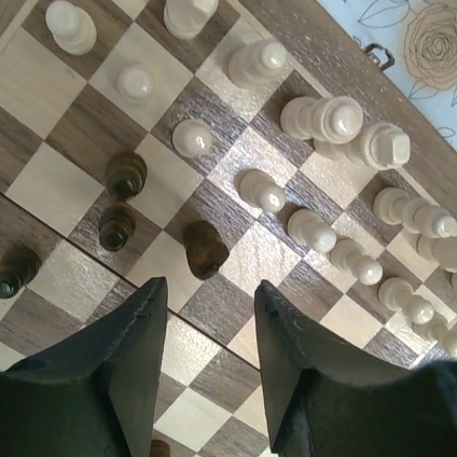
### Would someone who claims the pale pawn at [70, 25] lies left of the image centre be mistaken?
no

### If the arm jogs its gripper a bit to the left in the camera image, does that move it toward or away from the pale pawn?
toward

